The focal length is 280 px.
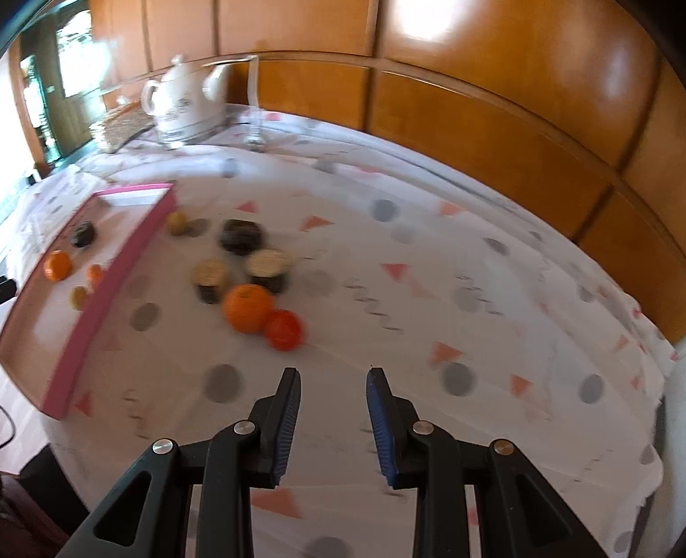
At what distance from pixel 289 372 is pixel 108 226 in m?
0.363

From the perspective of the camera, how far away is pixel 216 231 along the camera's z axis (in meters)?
0.276

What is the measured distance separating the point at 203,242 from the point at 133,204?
172mm

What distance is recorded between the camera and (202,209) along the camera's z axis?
11.72 inches

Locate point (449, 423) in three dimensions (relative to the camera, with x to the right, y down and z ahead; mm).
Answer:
(84, 110, 180)

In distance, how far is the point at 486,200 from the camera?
1.158 ft

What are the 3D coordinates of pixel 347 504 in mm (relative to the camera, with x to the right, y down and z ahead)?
(4, 148, 136)

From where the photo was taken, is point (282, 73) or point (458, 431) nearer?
point (458, 431)

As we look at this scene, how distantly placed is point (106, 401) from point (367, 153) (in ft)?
1.452

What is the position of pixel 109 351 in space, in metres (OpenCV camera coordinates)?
(-0.211, 0.060, 0.174)

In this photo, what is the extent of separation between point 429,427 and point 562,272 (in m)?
0.301

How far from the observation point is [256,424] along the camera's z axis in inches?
2.89

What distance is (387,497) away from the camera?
0.465ft

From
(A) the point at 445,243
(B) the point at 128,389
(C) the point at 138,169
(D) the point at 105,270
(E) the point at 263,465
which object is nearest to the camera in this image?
(E) the point at 263,465

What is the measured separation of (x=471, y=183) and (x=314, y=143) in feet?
0.841

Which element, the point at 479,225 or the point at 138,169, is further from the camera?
the point at 138,169

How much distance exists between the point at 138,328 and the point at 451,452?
0.832 ft

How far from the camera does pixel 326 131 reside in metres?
0.419

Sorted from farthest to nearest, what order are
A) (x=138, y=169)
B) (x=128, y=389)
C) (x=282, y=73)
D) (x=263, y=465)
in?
1. (x=282, y=73)
2. (x=138, y=169)
3. (x=128, y=389)
4. (x=263, y=465)

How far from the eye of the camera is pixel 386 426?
7.7 cm

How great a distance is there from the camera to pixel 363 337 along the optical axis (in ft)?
0.725

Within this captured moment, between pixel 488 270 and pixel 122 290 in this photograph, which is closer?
pixel 122 290

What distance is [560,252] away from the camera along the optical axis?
0.317 meters
